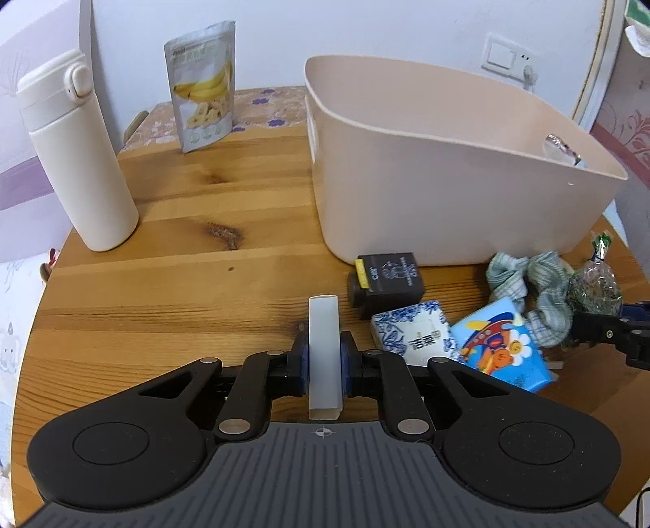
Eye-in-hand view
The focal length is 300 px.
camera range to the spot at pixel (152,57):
16 inches
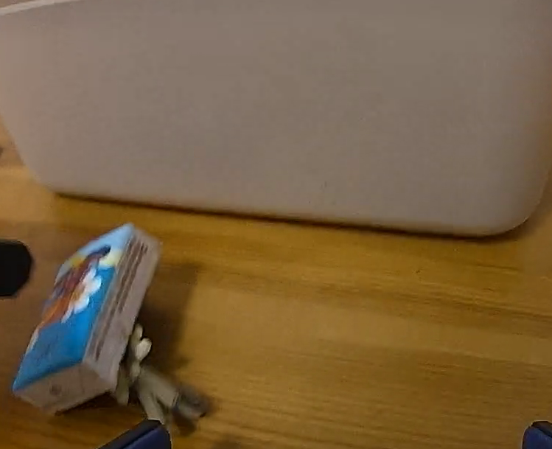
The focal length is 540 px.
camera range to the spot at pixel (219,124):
8 inches
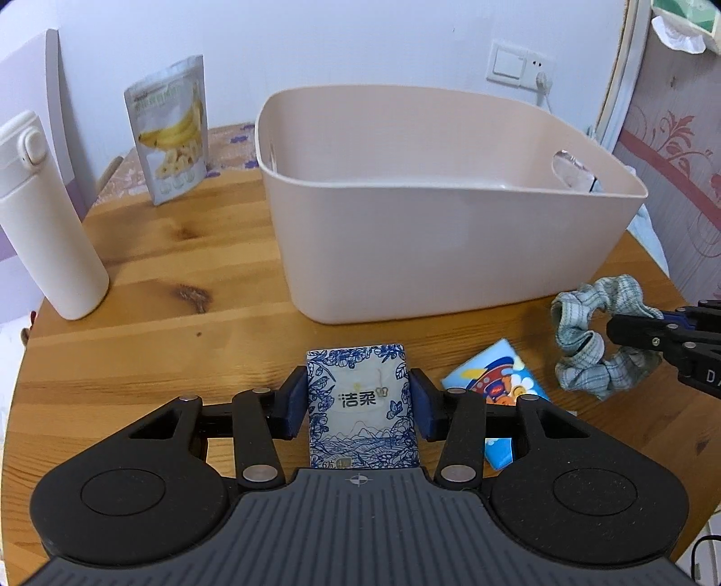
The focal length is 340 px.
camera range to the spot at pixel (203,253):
11 inches
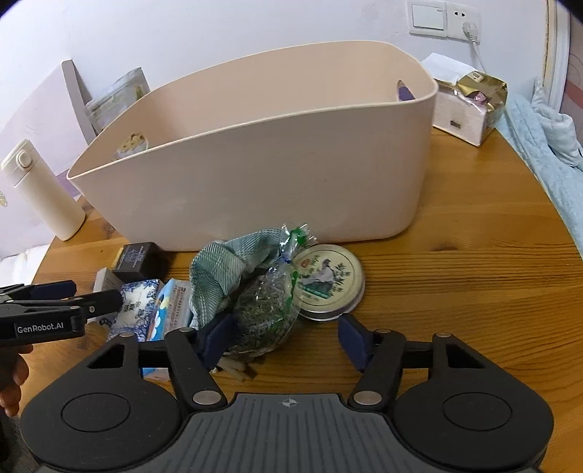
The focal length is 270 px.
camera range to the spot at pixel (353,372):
6 inches
